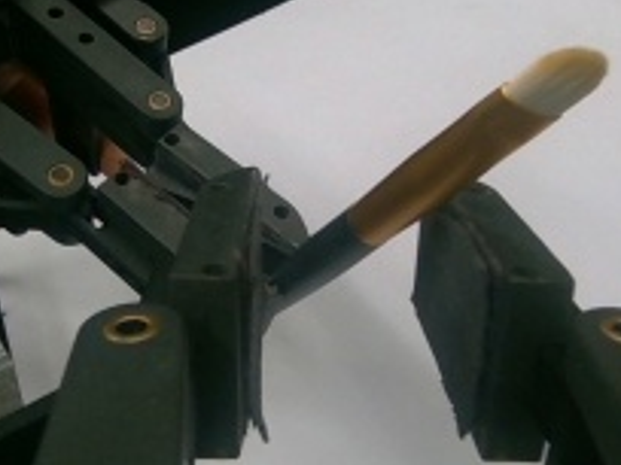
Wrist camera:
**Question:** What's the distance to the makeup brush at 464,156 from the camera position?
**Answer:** Relative to the camera, the makeup brush at 464,156 sits at a depth of 6.7 cm.

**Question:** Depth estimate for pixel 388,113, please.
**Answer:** The camera depth at pixel 388,113 is 35.7 cm.

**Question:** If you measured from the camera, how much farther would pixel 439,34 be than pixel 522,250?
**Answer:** The depth of pixel 439,34 exceeds that of pixel 522,250 by 33.4 cm.

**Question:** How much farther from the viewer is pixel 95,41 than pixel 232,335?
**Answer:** The extra depth of pixel 95,41 over pixel 232,335 is 6.7 cm.

